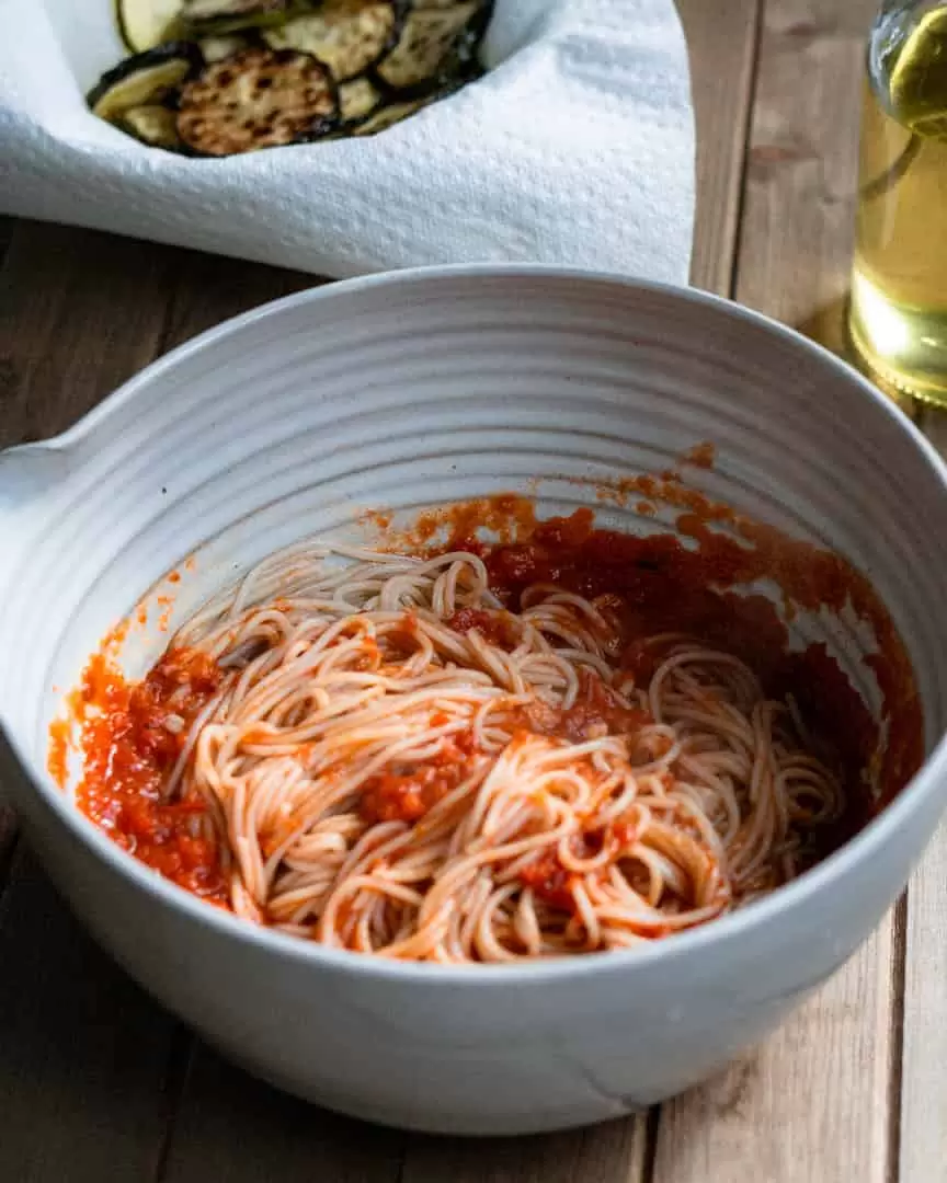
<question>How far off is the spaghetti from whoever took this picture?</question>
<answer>617 mm</answer>
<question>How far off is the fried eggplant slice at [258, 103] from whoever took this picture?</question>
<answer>805 mm</answer>
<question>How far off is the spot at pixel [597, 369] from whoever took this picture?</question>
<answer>661 mm</answer>
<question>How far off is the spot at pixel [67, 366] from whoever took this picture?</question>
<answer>772 mm</answer>
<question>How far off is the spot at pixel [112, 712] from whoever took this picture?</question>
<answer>629 mm</answer>
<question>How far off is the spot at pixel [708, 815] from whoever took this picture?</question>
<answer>622 mm</answer>
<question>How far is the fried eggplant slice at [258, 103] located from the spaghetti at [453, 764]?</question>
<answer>279 mm</answer>
